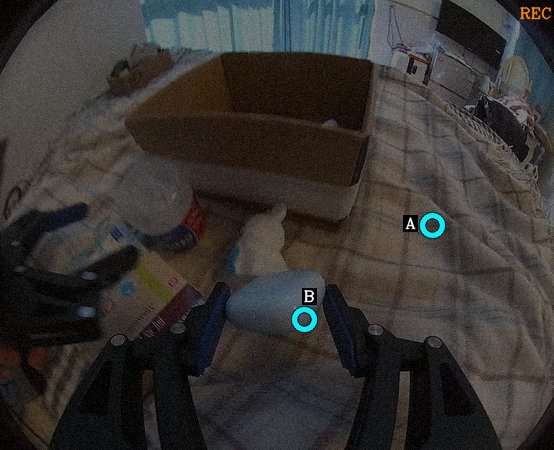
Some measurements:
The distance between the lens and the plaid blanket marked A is 16.9 cm.
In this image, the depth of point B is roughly 9.3 cm.
